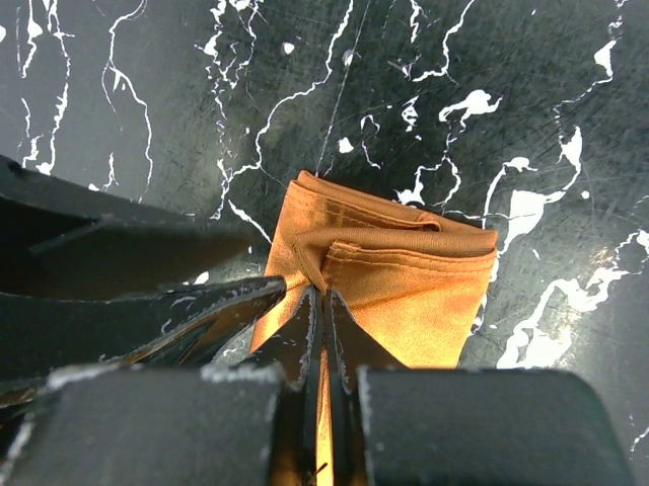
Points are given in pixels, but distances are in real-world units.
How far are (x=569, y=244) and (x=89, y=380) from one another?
17.5 cm

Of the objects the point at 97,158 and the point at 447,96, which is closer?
the point at 447,96

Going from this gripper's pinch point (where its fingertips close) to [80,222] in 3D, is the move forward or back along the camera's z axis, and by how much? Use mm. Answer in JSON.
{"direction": "back", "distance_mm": 46}

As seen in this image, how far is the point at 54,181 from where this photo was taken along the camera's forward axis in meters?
0.104

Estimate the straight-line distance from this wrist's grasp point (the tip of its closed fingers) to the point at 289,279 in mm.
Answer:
32

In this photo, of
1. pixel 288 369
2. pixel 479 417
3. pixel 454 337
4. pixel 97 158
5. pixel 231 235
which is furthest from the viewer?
pixel 97 158

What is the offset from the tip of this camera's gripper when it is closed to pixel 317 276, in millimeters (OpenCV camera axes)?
(-3, -7, 16)

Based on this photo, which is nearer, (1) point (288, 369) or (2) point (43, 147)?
(1) point (288, 369)

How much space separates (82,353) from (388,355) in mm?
61

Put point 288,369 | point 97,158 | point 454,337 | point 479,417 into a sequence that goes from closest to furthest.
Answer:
point 479,417
point 288,369
point 454,337
point 97,158

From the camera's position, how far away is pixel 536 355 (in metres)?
0.173

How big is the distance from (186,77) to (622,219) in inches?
7.75

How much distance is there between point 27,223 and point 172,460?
90mm

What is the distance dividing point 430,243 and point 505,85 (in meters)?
0.069

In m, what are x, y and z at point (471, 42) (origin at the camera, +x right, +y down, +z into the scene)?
(0.056, -0.081, 0.155)

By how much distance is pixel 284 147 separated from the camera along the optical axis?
18.0 centimetres

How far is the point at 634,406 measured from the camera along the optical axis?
0.551 ft

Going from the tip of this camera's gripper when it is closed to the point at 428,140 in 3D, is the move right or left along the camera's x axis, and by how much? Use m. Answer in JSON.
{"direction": "right", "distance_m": 0.043}

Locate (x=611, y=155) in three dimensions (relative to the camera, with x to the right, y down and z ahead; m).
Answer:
(0.109, -0.036, 0.152)

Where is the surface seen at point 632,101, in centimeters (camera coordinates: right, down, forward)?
(11.3, -5.4, 14.7)

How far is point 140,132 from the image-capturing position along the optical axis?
0.195 m

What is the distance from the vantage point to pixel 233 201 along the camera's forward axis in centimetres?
19.1

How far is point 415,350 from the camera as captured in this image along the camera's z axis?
17.4cm

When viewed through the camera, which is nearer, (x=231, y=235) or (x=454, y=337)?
(x=231, y=235)

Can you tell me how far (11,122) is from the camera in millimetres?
211

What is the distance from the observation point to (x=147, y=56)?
0.186m

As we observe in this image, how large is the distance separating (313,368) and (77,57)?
20.4 centimetres
